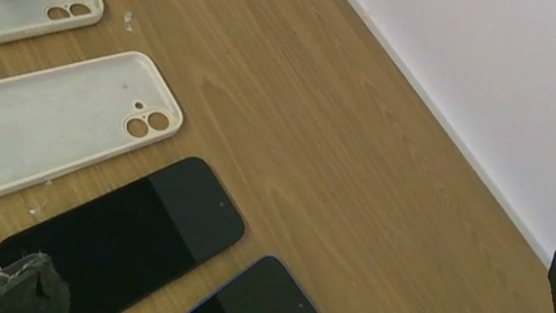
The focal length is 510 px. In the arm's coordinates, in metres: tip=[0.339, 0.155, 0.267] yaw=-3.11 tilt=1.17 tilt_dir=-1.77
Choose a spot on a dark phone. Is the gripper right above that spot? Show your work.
Dark phone: pixel (140, 235)
Going straight down, the gripper lands: below the picture
Offset right in the picture ≈ 0.007 m
Offset up in the picture ≈ 0.104 m
Picture right, in the arm's axes = (cos(yaw), sin(yaw)) = (cos(-3.11), sin(-3.11)) = (-1.000, -0.032)
Picture up, in the arm's axes = (-sin(yaw), cos(yaw)) = (0.032, -1.000)
Move = offset right × picture right + offset up × picture up = 0.007 × (-1.000, -0.032) + 0.104 × (0.032, -1.000) = (-0.004, -0.104) m
Goal = tip + move = (0.339, 0.155) + (-0.004, -0.104) = (0.335, 0.051) m
Length of the move = √((-0.004)² + (-0.104)²) = 0.104 m
Lined up (within 0.02 m)? 0.104 ≥ 0.02, so no
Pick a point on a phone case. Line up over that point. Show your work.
Phone case: pixel (9, 135)
Going straight down, the gripper lands: below the picture
Offset right in the picture ≈ -0.086 m
Offset up in the picture ≈ 0.154 m
Picture right, in the arm's axes = (cos(yaw), sin(yaw)) = (cos(-3.11), sin(-3.11)) = (-1.000, -0.032)
Picture up, in the arm's axes = (-sin(yaw), cos(yaw)) = (0.032, -1.000)
Move = offset right × picture right + offset up × picture up = -0.086 × (-1.000, -0.032) + 0.154 × (0.032, -1.000) = (0.091, -0.151) m
Goal = tip + move = (0.339, 0.155) + (0.091, -0.151) = (0.430, 0.004) m
Length of the move = √(0.091² + (-0.151)²) = 0.176 m
Lined up already (within 0.02 m)? 0.176 ≥ 0.02, so no
